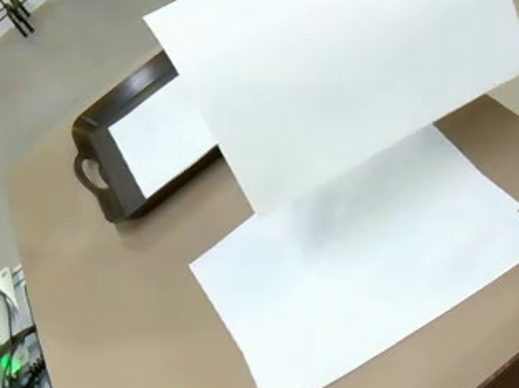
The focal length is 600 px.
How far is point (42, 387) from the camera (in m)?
0.849
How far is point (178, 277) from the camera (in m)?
0.669
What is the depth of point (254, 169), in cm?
45.2
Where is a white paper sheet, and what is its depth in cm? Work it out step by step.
Location: (317, 284)
Opposite edges: (232, 334), (491, 182)
Size in the image = √((491 − 232)² + (334 − 182)²) = 300 px
True size ≈ 30.0 cm
Distance from the camera = focal length × true size / size in the image = 600 × 30.0 / 300 = 60.0 cm
